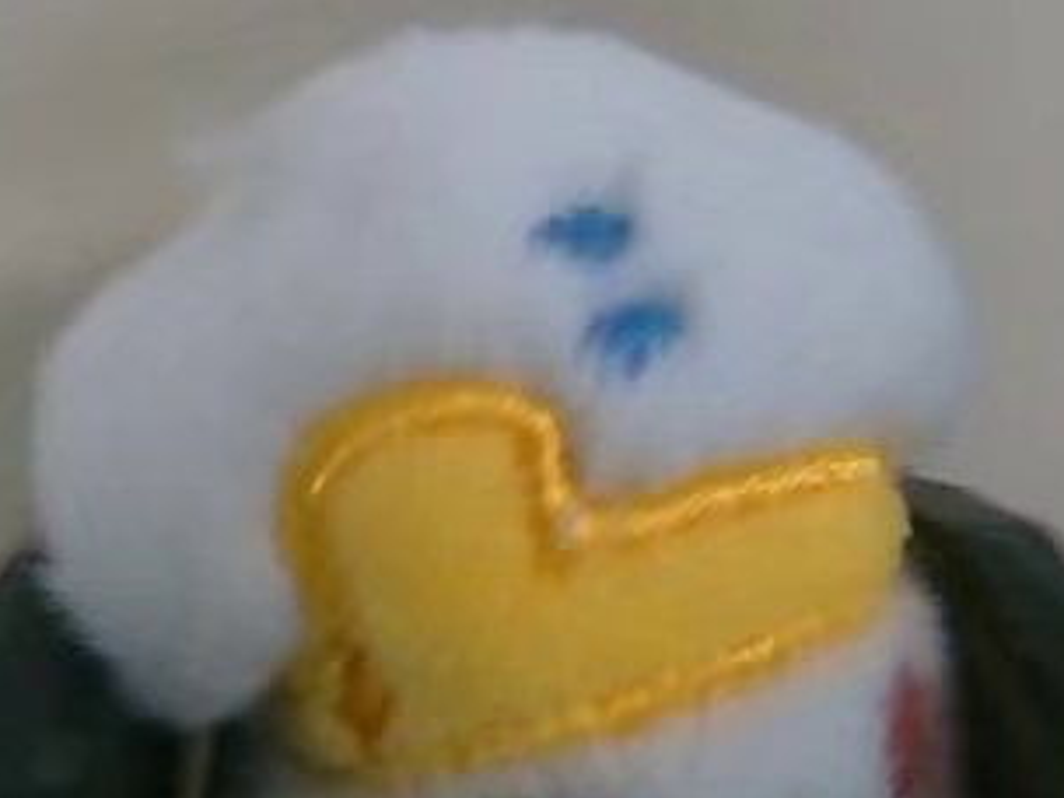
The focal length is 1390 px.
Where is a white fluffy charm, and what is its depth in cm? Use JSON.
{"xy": [463, 470], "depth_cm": 6.9}
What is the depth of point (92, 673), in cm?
7.3
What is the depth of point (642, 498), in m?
0.070
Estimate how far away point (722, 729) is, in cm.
6.8
